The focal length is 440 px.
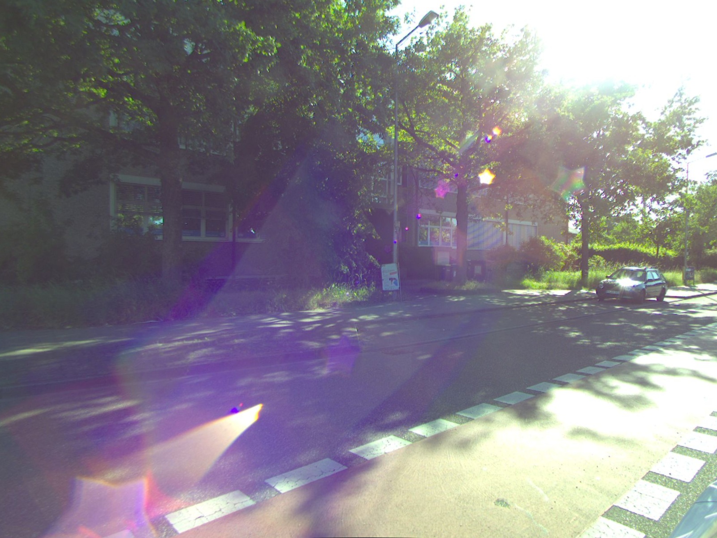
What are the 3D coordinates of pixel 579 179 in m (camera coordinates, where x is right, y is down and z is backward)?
(7.84, -3.06, -15.59)

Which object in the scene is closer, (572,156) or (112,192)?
(572,156)

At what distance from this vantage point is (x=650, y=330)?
10.1m

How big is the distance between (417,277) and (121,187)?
47.8 ft

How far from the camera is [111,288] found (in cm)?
969

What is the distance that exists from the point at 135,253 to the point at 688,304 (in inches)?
753

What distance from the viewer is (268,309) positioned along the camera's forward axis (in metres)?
11.4

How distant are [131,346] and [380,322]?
5444 millimetres

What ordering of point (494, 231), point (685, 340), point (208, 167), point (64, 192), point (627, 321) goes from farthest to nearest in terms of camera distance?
point (494, 231) → point (208, 167) → point (64, 192) → point (627, 321) → point (685, 340)

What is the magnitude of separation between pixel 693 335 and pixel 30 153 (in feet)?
58.0

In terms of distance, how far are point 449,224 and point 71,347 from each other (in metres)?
28.6

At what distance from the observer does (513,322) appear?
11.4 meters

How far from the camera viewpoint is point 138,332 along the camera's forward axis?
8271mm

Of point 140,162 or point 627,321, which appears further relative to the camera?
point 140,162

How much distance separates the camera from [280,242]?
14.5m

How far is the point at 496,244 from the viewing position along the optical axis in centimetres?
3422

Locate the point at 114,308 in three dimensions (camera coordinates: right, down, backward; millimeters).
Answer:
(-5232, 820, -9663)

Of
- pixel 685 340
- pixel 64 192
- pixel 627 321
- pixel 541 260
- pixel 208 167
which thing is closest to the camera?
pixel 685 340

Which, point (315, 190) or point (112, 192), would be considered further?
point (112, 192)

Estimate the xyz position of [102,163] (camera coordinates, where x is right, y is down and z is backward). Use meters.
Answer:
(-9.70, -3.84, -17.03)

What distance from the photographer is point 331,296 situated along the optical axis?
43.7 ft

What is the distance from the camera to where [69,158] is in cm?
1637

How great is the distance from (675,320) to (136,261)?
14.7 m
